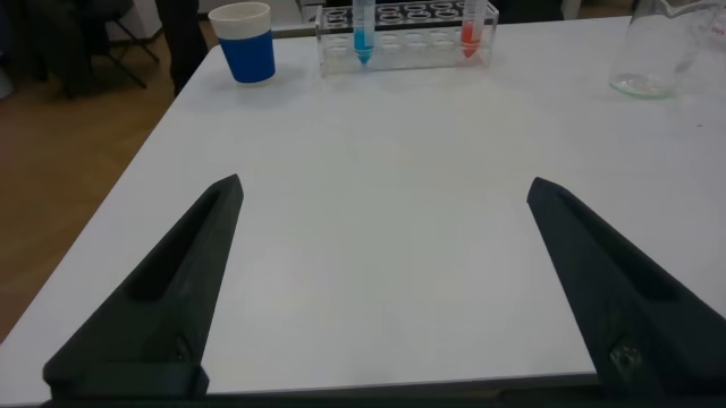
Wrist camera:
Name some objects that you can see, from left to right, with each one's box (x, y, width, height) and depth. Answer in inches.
blue and white paper cup: [209, 2, 67, 82]; 17.6 in
tube with blue liquid: [353, 0, 22, 65]; 19.6 in
tube with red liquid: [461, 0, 27, 58]; 19.1 in
clear glass beaker: [609, 0, 115, 97]; 15.1 in

